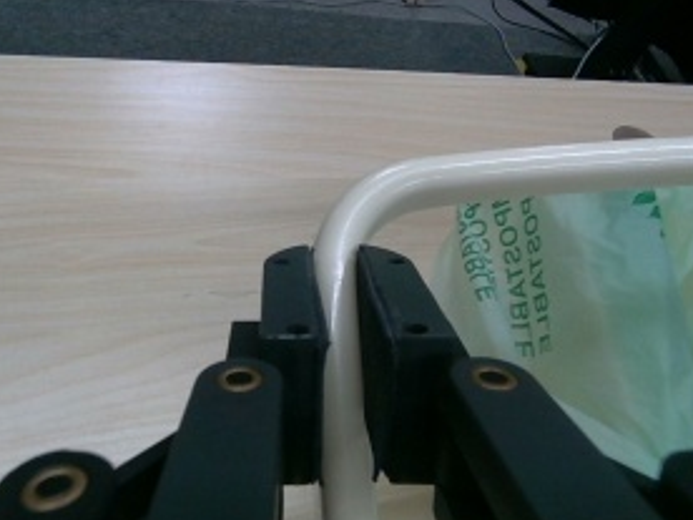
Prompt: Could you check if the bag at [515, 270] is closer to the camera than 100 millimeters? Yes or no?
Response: No.

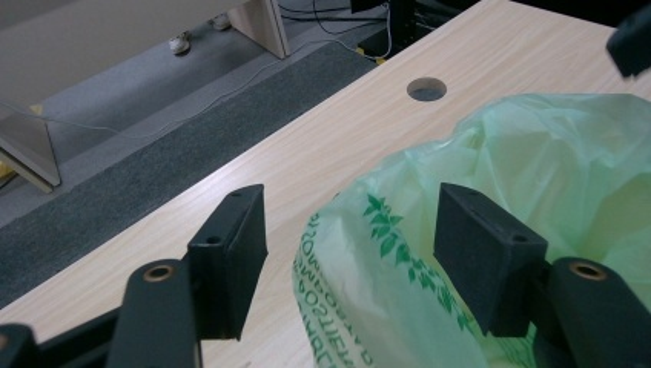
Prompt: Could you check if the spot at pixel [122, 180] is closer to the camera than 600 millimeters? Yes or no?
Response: No.

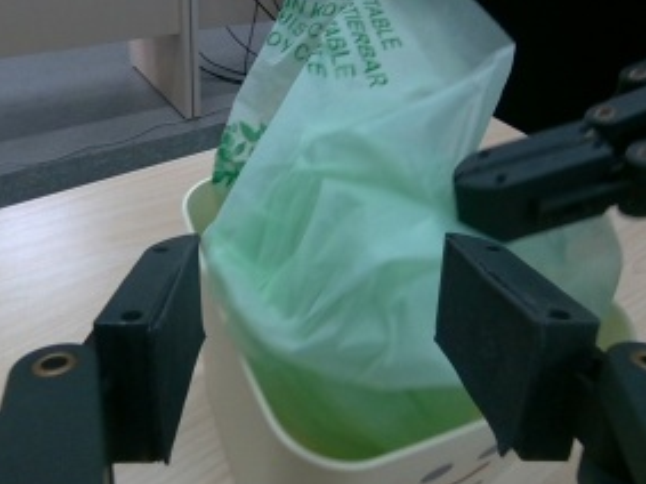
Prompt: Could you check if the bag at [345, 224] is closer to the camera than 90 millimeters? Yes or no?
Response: No.

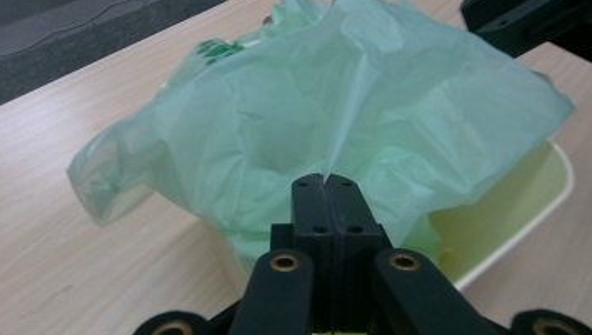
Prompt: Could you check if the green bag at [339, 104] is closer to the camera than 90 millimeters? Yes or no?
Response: No.

